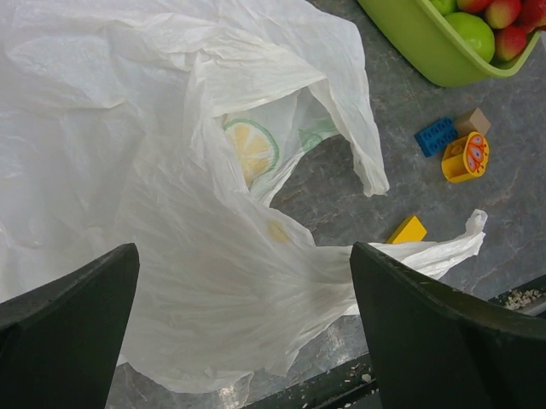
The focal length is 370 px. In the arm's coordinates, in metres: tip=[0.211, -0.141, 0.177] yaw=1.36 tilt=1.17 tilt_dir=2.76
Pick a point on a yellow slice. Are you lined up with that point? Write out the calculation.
Yellow slice: pixel (254, 144)
Where the gripper would land, going straight down: (165, 276)
Gap right in the picture ≈ 0.056 m
Gap up in the picture ≈ 0.105 m
Picture right, in the arm's axes = (cos(yaw), sin(yaw)) = (cos(1.36), sin(1.36)) = (0.209, 0.978)
Picture up, in the arm's axes = (-sin(yaw), cos(yaw)) = (-0.978, 0.209)
Move = gap right × picture right + gap up × picture up = 0.056 × (0.209, 0.978) + 0.105 × (-0.978, 0.209) = (-0.091, 0.077) m
Goal = tip + move = (0.211, -0.141) + (-0.091, 0.077) = (0.120, -0.064) m
Distance to move = √((-0.091)² + 0.077²) = 0.119 m
Lined up (within 0.02 m)? 0.119 ≥ 0.02, so no
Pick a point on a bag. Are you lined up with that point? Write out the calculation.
Bag: pixel (199, 114)
Where the gripper would land, going straight down: (165, 276)
Gap right in the picture ≈ -0.012 m (as if seen from straight overhead; perspective puts the point's pixel right of the landing spot)
Gap up in the picture ≈ 0.075 m
Picture right, in the arm's axes = (cos(yaw), sin(yaw)) = (cos(1.36), sin(1.36)) = (0.209, 0.978)
Picture up, in the arm's axes = (-sin(yaw), cos(yaw)) = (-0.978, 0.209)
Move = gap right × picture right + gap up × picture up = -0.012 × (0.209, 0.978) + 0.075 × (-0.978, 0.209) = (-0.076, 0.004) m
Goal = tip + move = (0.211, -0.141) + (-0.076, 0.004) = (0.135, -0.137) m
Distance to move = √((-0.076)² + 0.004²) = 0.076 m
Lined up (within 0.02 m)? 0.076 ≥ 0.02, so no
